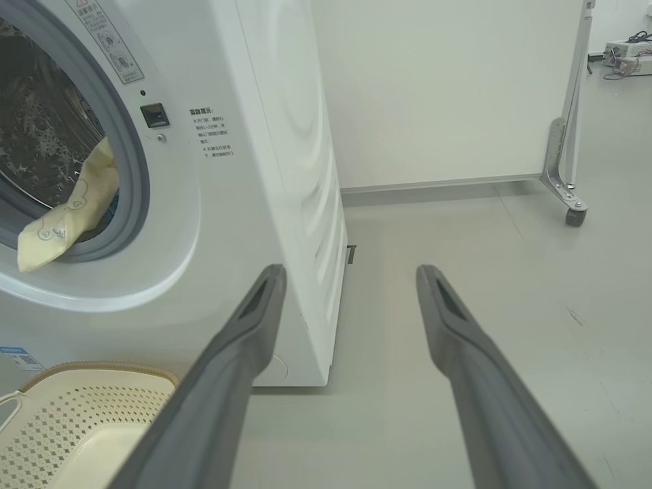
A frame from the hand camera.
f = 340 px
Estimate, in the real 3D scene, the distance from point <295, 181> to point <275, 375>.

Roughly 26.1 cm

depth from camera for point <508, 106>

Roughly 75.1 cm

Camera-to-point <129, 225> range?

Roughly 35.5 cm

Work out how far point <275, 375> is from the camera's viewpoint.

Roughly 45.2 cm

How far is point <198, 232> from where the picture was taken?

Roughly 33.1 cm

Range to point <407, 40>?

Roughly 70.4 cm

